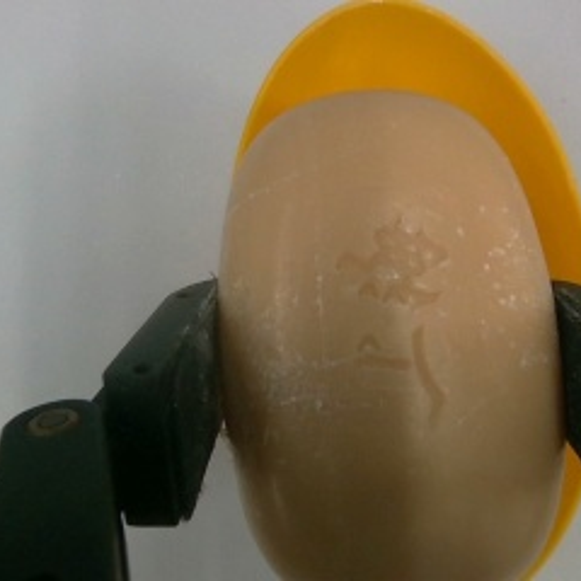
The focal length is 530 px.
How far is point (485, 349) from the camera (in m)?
0.08
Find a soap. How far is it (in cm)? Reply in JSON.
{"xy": [388, 330], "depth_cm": 7.7}
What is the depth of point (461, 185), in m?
0.09
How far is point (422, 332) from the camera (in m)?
0.08
